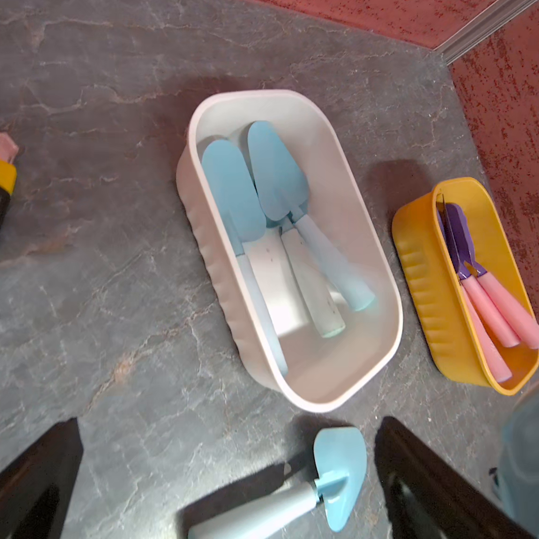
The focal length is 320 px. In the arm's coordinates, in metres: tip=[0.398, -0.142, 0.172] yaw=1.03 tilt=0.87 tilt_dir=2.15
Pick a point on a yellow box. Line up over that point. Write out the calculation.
Yellow box: at (416, 279)
Going straight down, the gripper lands at: (124, 388)
Error right in the image ≈ 0.344 m
Error up in the image ≈ 0.107 m
Image right, in the arm's axes = (cos(yaw), sin(yaw)) = (cos(1.03), sin(1.03)) = (0.515, 0.857)
Image up, in the arm's axes = (-sin(yaw), cos(yaw)) = (-0.857, 0.515)
Move = error right · image right + error up · image up = 0.344 · (0.515, 0.857) + 0.107 · (-0.857, 0.515) = (0.085, 0.350) m
Target = tip + move = (0.398, -0.142) + (0.085, 0.350) = (0.483, 0.208) m
Length of the move = √(0.085² + 0.350²) = 0.360 m
Lined up before the move (within 0.02 m)? 0.360 ≥ 0.02, so no
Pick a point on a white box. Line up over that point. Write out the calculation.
White box: at (203, 240)
Going straight down, the gripper lands at: (124, 388)
Error right in the image ≈ 0.050 m
Error up in the image ≈ 0.107 m
Image right, in the arm's axes = (cos(yaw), sin(yaw)) = (cos(1.03), sin(1.03)) = (0.515, 0.857)
Image up, in the arm's axes = (-sin(yaw), cos(yaw)) = (-0.857, 0.515)
Move = error right · image right + error up · image up = 0.050 · (0.515, 0.857) + 0.107 · (-0.857, 0.515) = (-0.066, 0.098) m
Target = tip + move = (0.398, -0.142) + (-0.066, 0.098) = (0.332, -0.044) m
Length of the move = √((-0.066)² + 0.098²) = 0.118 m
Lined up before the move (within 0.02 m)? 0.118 ≥ 0.02, so no
